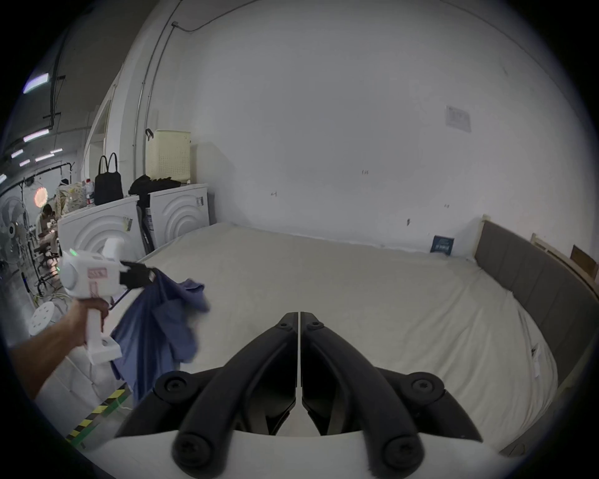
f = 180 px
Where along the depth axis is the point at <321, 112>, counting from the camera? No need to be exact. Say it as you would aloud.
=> One hundred centimetres
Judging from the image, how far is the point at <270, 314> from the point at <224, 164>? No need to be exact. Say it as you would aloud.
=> One hundred thirty-six centimetres
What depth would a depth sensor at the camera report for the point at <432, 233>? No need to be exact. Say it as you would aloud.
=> One hundred one centimetres
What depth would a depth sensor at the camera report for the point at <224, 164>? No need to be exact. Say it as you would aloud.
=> One hundred thirty-seven centimetres
